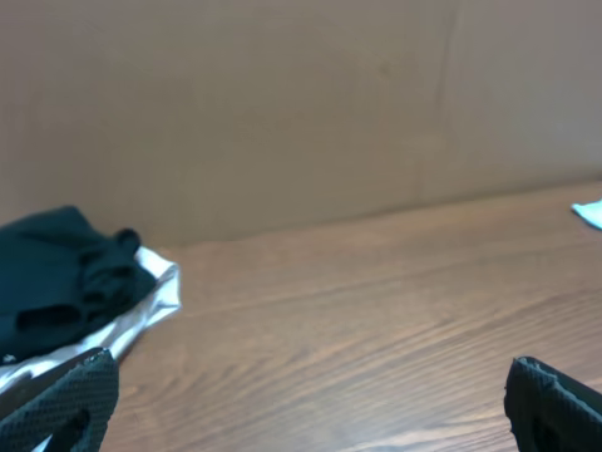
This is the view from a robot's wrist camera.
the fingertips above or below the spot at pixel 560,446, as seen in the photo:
above
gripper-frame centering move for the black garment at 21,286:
left by 25.7 cm, down by 13.1 cm
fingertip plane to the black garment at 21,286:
22.3 cm
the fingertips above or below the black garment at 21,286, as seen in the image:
below
